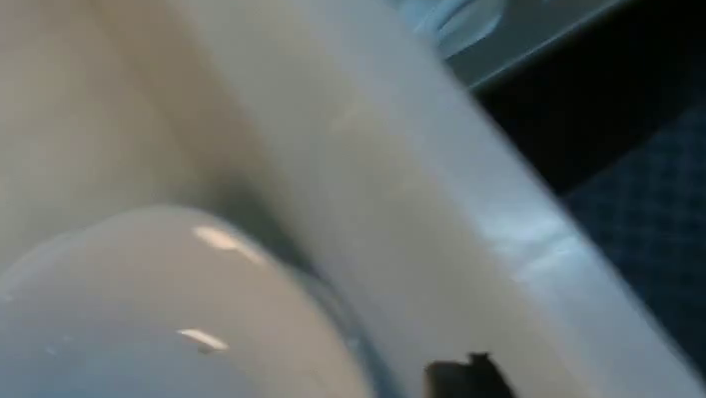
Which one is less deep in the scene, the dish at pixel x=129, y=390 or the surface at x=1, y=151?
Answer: I'd say the dish at pixel x=129, y=390.
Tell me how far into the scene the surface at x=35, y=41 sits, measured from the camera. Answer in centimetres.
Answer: Roughly 38.4 cm from the viewpoint.
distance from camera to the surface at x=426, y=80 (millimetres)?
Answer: The surface at x=426, y=80 sits about 207 mm away.
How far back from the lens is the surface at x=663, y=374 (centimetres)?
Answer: Estimated at 17.2 cm.
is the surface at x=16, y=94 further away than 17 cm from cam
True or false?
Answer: True.
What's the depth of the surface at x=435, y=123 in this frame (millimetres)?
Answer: The camera is 201 mm from the surface at x=435, y=123.
